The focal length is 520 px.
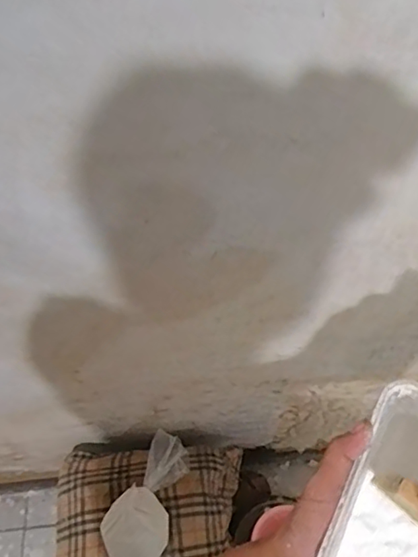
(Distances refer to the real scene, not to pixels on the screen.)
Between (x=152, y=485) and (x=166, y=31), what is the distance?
31.94 inches

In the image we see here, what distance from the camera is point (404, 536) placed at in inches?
14.96

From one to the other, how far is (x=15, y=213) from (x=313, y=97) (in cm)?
32.1

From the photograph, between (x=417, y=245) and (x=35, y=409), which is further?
(x=35, y=409)

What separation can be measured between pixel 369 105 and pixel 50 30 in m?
0.29

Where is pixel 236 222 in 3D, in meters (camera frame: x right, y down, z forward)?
(0.033, -0.067, 0.615)

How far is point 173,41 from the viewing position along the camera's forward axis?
0.41 m

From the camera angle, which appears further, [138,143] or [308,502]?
[138,143]

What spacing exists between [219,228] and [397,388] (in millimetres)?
288

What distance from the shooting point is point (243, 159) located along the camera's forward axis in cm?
53.3

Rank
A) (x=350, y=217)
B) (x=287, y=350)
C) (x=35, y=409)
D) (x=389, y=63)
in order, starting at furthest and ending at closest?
(x=35, y=409) → (x=287, y=350) → (x=350, y=217) → (x=389, y=63)

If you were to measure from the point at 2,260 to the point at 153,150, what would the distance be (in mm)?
235

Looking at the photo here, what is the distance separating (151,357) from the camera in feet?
2.79

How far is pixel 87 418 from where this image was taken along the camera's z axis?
103.0 centimetres

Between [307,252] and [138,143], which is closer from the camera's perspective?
[138,143]

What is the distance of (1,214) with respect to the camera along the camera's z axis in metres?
0.54

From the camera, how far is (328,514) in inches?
14.42

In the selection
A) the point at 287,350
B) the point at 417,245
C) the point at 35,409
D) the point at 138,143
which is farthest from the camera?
the point at 35,409

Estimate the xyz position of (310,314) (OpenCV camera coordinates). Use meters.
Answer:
(0.154, 0.054, 0.795)

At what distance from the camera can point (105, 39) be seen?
40.4 centimetres

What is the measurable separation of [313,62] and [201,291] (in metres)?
0.35

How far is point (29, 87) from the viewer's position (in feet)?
1.43

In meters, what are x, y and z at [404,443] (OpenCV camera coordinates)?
(0.154, 0.130, 0.419)
